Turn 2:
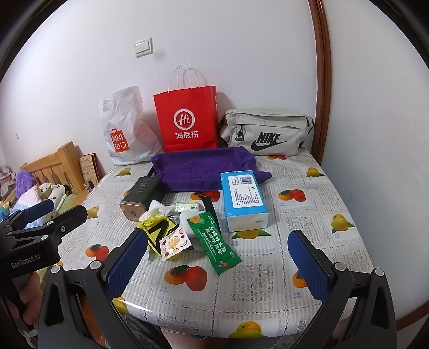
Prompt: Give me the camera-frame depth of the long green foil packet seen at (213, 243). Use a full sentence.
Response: The distance from the camera to the long green foil packet seen at (213, 243) is 299 millimeters.

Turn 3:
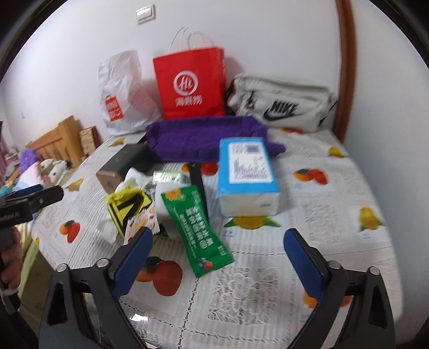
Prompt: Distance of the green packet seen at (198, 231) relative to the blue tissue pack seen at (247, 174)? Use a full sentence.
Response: The 3D distance between the blue tissue pack seen at (247, 174) and the green packet seen at (198, 231) comes to 108 millimeters.

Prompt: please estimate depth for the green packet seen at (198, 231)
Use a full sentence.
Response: The green packet seen at (198, 231) is at a depth of 209 millimeters.

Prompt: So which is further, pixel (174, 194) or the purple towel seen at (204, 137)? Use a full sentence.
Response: Given pixel (174, 194) and the purple towel seen at (204, 137), the farther one from the lens is the purple towel seen at (204, 137).

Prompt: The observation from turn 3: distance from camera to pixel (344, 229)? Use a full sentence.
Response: The distance from the camera to pixel (344, 229) is 211 millimeters.

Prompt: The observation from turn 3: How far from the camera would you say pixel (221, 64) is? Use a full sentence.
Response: As far as I can tell, pixel (221, 64) is 450 millimeters from the camera.

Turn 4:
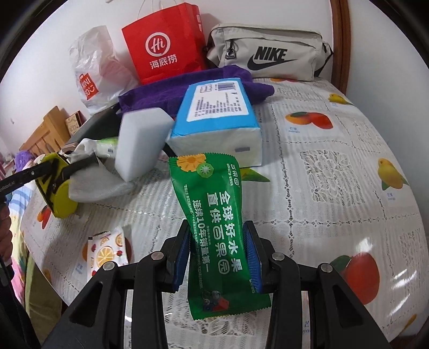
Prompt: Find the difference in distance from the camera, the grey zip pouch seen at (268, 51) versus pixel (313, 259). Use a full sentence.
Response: The grey zip pouch seen at (268, 51) is farther from the camera than pixel (313, 259) by 213 millimeters.

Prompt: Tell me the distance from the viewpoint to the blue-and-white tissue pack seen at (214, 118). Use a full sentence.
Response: The scene depth at the blue-and-white tissue pack seen at (214, 118) is 154 millimeters.

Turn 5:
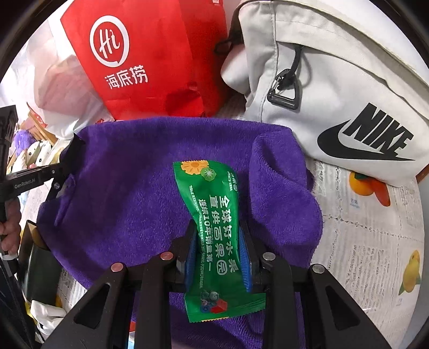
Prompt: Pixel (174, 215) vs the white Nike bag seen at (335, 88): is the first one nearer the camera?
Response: nope

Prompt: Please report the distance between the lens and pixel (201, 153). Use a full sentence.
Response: Pixel (201, 153) lies at roughly 187 millimeters from the camera.

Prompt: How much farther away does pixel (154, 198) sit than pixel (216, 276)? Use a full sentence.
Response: In this image, pixel (154, 198) is behind pixel (216, 276) by roughly 80 millimeters.

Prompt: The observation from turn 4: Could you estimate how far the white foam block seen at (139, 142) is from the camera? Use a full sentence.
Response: In camera coordinates, the white foam block seen at (139, 142) has a depth of 139 millimeters.

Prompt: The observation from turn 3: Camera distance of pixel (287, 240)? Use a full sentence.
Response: The distance from the camera to pixel (287, 240) comes out to 100 millimeters.

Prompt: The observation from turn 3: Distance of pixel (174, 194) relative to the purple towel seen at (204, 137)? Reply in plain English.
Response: Straight-line distance, the purple towel seen at (204, 137) to pixel (174, 194): 289 millimeters.

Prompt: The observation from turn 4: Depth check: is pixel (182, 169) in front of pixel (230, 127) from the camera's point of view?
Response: yep

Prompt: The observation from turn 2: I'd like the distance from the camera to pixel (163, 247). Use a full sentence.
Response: Pixel (163, 247) has a depth from the camera of 290 millimeters.

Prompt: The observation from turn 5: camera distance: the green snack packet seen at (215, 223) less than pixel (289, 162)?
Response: yep

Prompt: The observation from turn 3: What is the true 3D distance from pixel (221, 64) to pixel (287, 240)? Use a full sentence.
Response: The vector from pixel (221, 64) to pixel (287, 240) has a length of 556 millimeters.

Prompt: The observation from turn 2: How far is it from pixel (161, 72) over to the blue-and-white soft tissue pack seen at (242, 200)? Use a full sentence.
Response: Pixel (161, 72) and the blue-and-white soft tissue pack seen at (242, 200) sit about 650 millimeters from each other.

